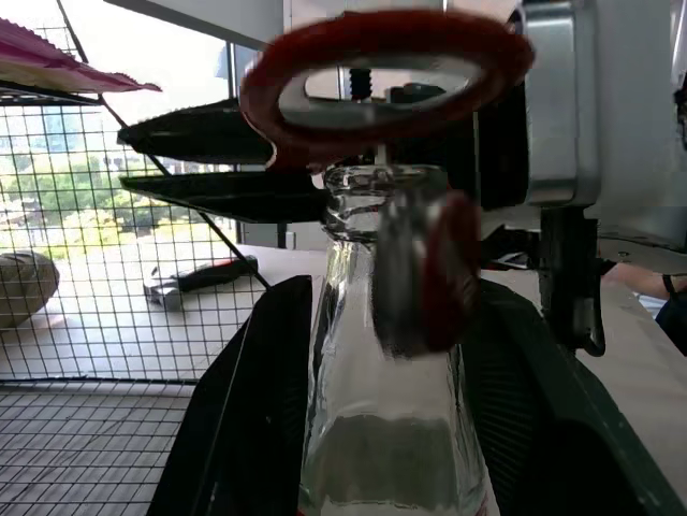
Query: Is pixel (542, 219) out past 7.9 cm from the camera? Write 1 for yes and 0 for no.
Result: 1
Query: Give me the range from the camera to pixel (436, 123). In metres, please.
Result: Pixel (436, 123) sits about 0.068 m away.
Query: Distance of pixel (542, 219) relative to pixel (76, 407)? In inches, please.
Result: About 12.4 in.
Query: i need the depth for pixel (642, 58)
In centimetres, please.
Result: 7.9 cm, roughly.
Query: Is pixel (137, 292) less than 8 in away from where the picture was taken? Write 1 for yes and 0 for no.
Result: 0
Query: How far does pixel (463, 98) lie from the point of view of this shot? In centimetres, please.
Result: Estimated at 6.4 cm.
